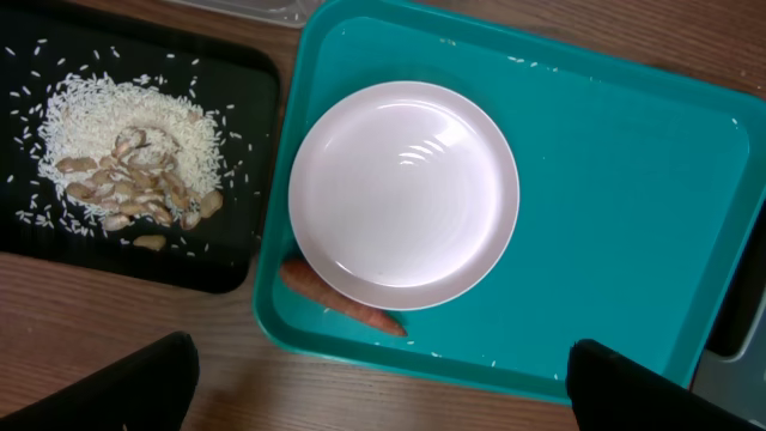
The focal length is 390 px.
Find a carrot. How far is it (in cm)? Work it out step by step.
Location: (299, 275)
Edges: (283, 266), (392, 335)
Size in the image = √((392 - 283)² + (335 - 266)²) = 129 px
True size ≈ 11.4 cm
Depth = focal length × true size / size in the image = 390 × 11.4 / 129 = 34.5 cm
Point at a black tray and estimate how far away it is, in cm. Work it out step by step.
Location: (235, 72)
Edges: (100, 269), (149, 25)
Size in the image = √((149 - 100)² + (269 - 25)²) = 249 px
True size ≈ 20.5 cm
Depth = focal length × true size / size in the image = 390 × 20.5 / 249 = 32.1 cm
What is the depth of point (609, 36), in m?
0.319
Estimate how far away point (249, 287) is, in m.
0.346
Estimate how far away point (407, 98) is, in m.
0.306
